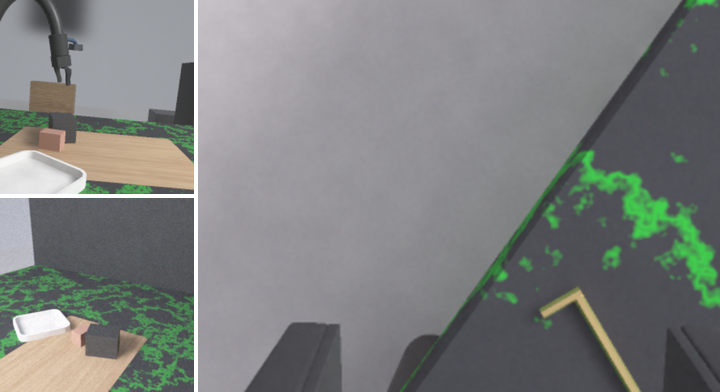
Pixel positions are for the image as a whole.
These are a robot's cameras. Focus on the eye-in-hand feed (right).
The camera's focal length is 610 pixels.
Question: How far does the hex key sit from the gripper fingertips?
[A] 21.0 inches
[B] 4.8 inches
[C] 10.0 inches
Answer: [B]

